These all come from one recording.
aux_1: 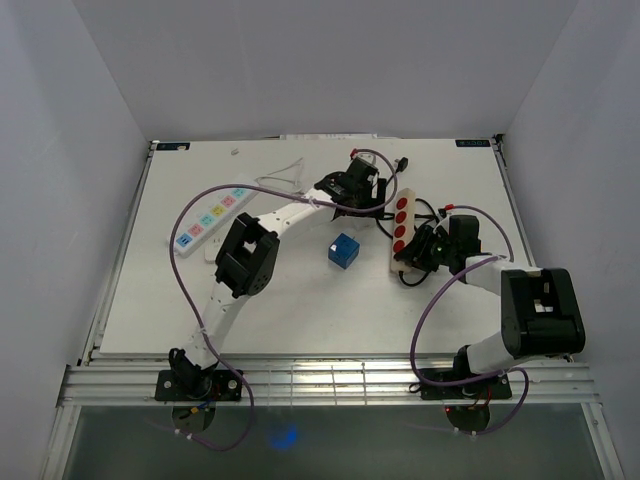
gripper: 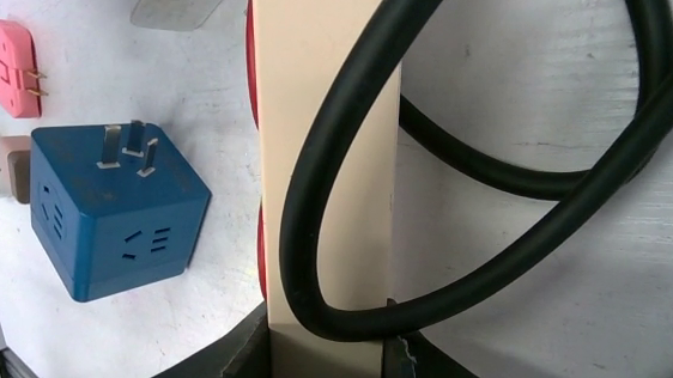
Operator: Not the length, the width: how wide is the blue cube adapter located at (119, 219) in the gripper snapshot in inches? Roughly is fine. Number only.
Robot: 3
